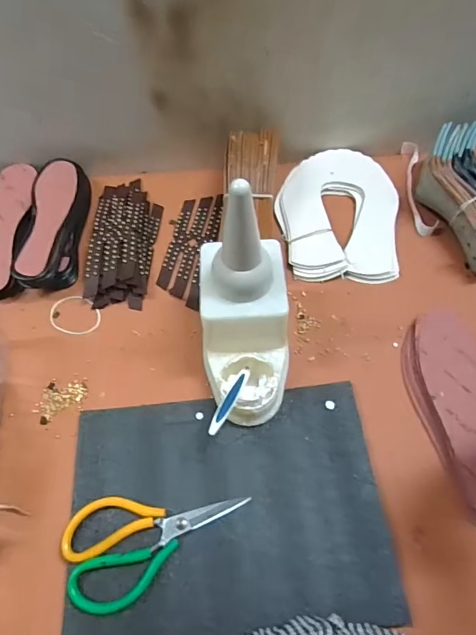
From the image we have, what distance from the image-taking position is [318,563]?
44.0cm

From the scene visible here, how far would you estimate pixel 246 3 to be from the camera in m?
0.548

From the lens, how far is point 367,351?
1.833ft

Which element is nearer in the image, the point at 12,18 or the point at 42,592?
the point at 42,592

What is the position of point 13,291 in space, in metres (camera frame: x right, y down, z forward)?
(-0.322, -0.037, 0.614)

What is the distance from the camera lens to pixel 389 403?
524mm

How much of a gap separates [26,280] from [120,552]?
1.187 ft

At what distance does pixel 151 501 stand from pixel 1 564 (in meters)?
0.165

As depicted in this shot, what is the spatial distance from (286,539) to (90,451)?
24.0cm

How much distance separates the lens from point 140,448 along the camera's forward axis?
500 mm

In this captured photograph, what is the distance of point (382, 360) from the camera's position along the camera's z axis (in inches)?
21.73

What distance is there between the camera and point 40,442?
1.681 ft

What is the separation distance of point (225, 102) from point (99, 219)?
0.846ft

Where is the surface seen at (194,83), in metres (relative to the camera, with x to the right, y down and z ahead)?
(-0.063, -0.336, 0.612)

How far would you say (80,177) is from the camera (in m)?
0.674

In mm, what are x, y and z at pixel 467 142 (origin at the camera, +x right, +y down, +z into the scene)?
(345, -262, 640)

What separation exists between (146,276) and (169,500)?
0.306 m

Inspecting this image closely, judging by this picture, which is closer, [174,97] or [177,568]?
[177,568]

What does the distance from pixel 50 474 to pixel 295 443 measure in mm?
286

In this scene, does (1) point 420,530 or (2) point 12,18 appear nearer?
(1) point 420,530

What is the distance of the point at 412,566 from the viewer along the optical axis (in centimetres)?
45.2

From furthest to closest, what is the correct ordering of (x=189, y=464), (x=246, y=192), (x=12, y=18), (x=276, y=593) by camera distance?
(x=12, y=18)
(x=189, y=464)
(x=276, y=593)
(x=246, y=192)

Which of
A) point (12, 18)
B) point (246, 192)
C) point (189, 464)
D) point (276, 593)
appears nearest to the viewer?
point (246, 192)
